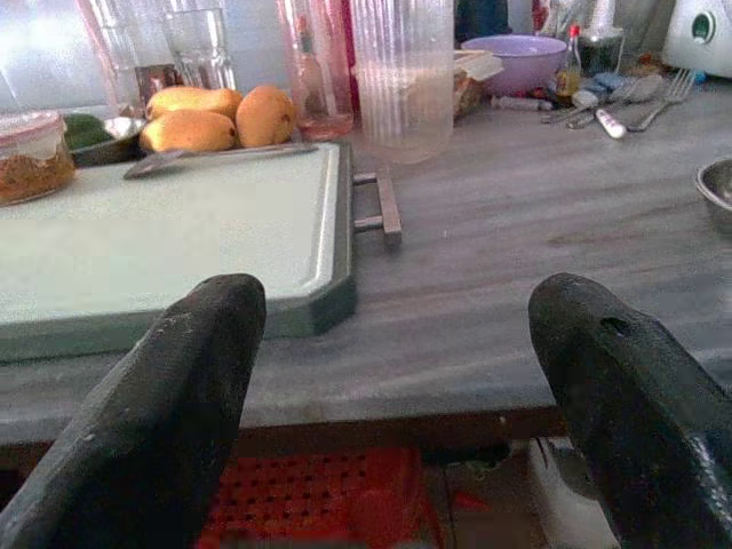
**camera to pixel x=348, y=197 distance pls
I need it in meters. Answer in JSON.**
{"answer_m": 0.334}

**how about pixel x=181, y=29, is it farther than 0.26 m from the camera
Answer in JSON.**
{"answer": true}

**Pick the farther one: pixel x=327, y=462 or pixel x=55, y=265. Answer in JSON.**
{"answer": "pixel x=327, y=462"}

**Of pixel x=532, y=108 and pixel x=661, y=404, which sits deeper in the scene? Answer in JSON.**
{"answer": "pixel x=532, y=108"}

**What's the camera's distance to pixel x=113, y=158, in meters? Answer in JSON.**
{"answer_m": 0.513}

